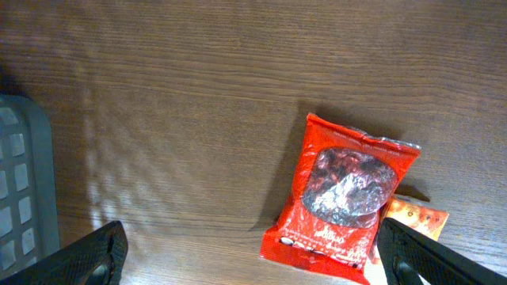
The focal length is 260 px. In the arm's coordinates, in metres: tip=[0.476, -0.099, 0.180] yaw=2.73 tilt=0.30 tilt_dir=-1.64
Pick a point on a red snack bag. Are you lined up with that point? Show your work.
Red snack bag: at (352, 167)
Where the gripper would land: (271, 144)
Error right in the picture ≈ 0.079 m
Error up in the picture ≈ -0.014 m
Picture right, in the arm's axes = (cos(yaw), sin(yaw)) = (cos(2.73), sin(2.73)) = (-0.916, 0.400)
Picture up, in the arm's axes = (-sin(yaw), cos(yaw)) = (-0.400, -0.916)
Move = error right * picture right + error up * picture up = 0.079 * (-0.916, 0.400) + (-0.014) * (-0.400, -0.916) = (-0.067, 0.044) m
Goal = tip + move = (0.476, -0.099) + (-0.067, 0.044) = (0.409, -0.055) m
Length of the move = sqrt((-0.067)^2 + 0.044^2) = 0.080 m
Lined up (within 0.02 m)? 0.080 >= 0.02, so no
